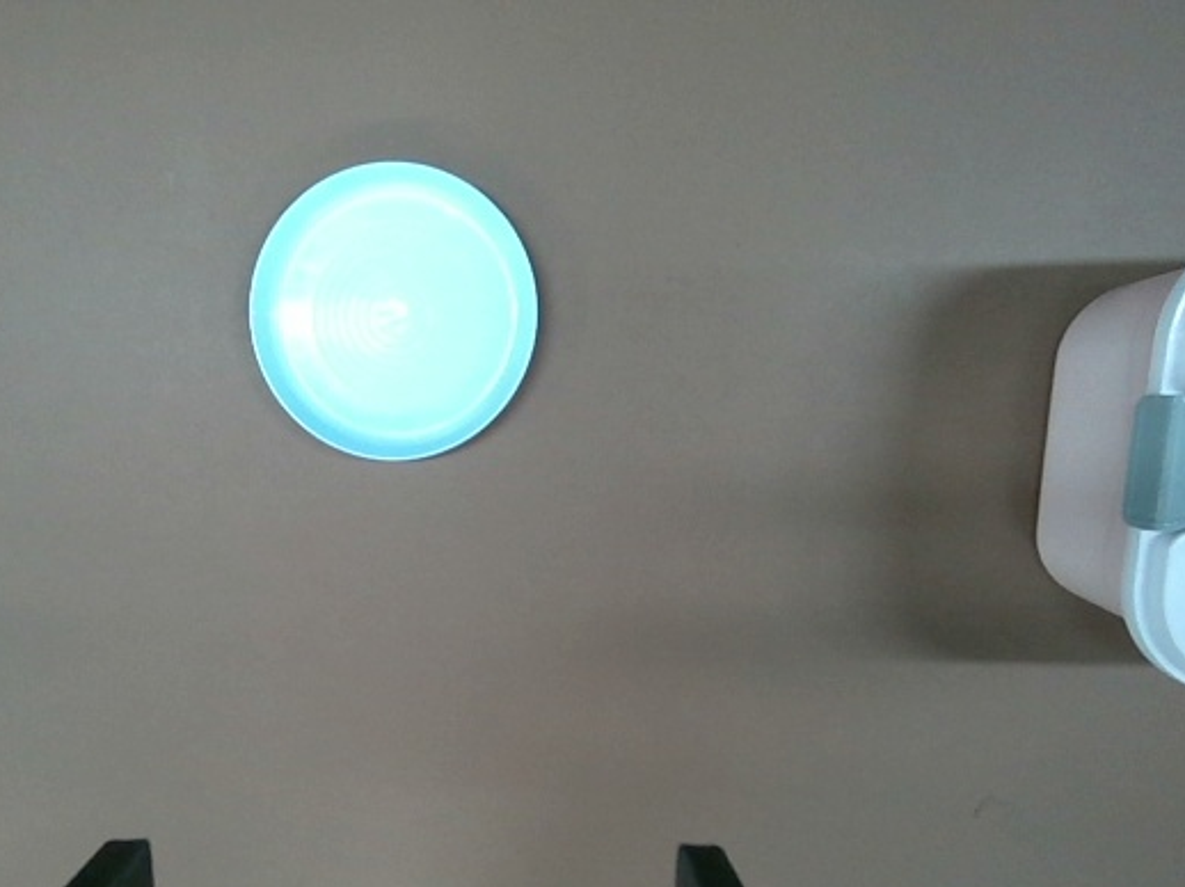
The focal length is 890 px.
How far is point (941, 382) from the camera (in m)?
0.57
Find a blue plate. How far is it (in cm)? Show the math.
Location: (394, 298)
Endpoints: (393, 163), (393, 458)
Span in the image = 458 - 163 = 295 px
True span: about 18.4 cm
Distance = focal length * true span / span in the image = 890 * 18.4 / 295 = 55.5 cm
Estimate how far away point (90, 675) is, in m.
0.64
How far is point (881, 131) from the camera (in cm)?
54.1
